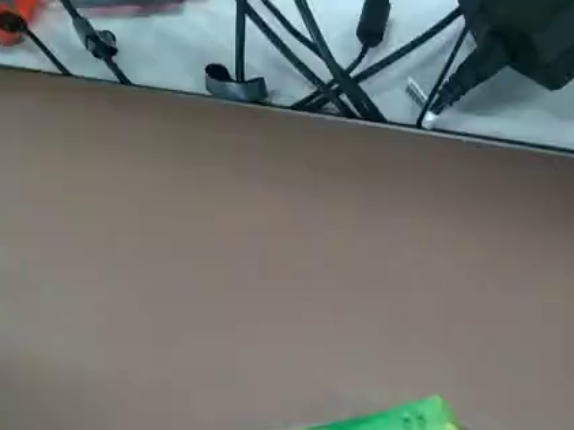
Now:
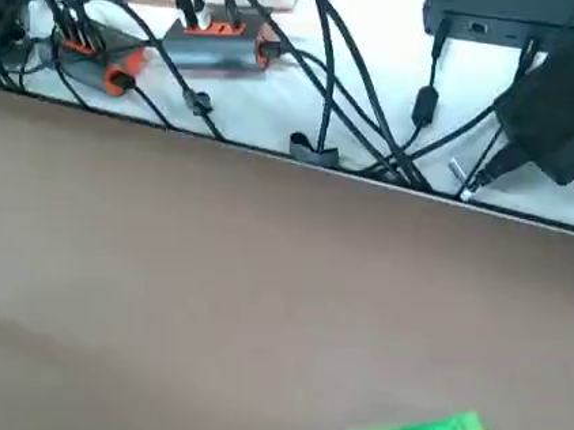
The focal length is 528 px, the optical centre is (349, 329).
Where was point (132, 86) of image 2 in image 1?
[24, 30]
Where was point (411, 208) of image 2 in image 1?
[357, 142]
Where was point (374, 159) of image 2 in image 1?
[312, 88]
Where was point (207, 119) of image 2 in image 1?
[111, 62]
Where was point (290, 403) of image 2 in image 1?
[194, 403]
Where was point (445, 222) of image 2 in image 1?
[402, 156]
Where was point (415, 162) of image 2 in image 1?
[363, 86]
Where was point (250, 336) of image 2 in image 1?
[147, 317]
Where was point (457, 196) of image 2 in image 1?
[418, 124]
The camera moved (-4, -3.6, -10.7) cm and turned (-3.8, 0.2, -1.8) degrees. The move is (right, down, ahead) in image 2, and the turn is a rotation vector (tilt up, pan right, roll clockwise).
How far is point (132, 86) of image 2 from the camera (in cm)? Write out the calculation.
Same point in image 1: (24, 30)
Lens distortion: small
Without the rotation = (24, 30) rotated by (3.8, -0.2, 1.8) degrees = (18, -30)
Shift in y = -30 - 86 = -116 px
Pixels from centre = -30 - 329 = -359 px
Depth = (focal length * move down - pixels from centre * move ahead) / shift = (528 * (-3.6) - (-359) * (-10.7)) / (-116) = (-1900.8 - 3841.3) / (-116) = -5742.1 / (-116) = 49.5 cm
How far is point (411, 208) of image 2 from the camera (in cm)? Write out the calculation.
Same point in image 1: (357, 142)
Lens distortion: small
Without the rotation = (357, 142) rotated by (3.8, -0.2, 1.8) degrees = (362, 102)
Shift in y = 102 - 208 = -106 px
Pixels from centre = 102 - 329 = -227 px
Depth = (focal length * move down - pixels from centre * move ahead) / shift = (528 * (-3.6) - (-227) * (-10.7)) / (-106) = (-1900.8 - 2428.9) / (-106) = -4329.7 / (-106) = 40.8 cm
